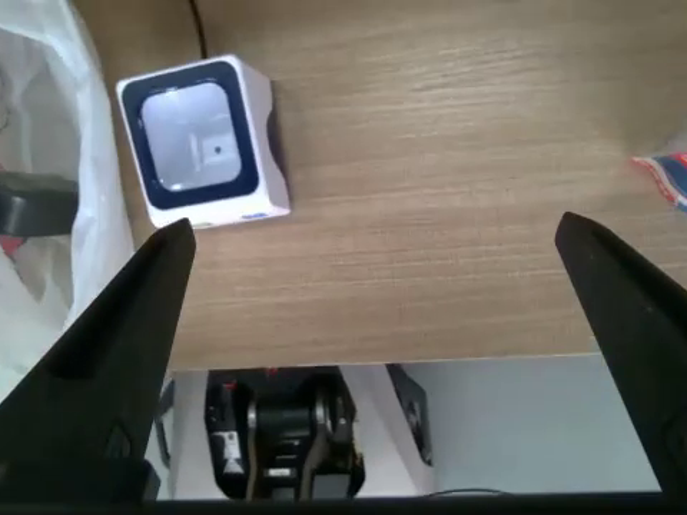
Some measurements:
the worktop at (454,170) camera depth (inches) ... 13.8
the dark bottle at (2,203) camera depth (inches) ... 12.3
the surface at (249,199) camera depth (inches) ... 12.4
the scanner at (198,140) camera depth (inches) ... 12.3
